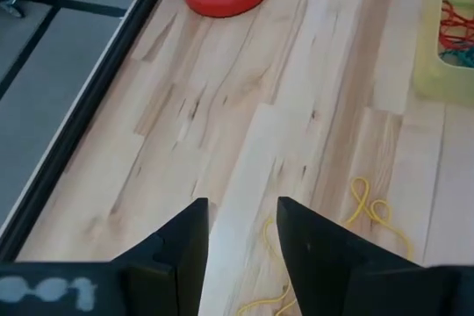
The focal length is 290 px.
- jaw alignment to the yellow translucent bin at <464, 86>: Right: 0.26 metres, then up: 0.03 metres.
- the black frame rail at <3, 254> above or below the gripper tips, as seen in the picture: Below.
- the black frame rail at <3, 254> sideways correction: Left: 0.28 metres.
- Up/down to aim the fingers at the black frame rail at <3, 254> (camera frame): Down.
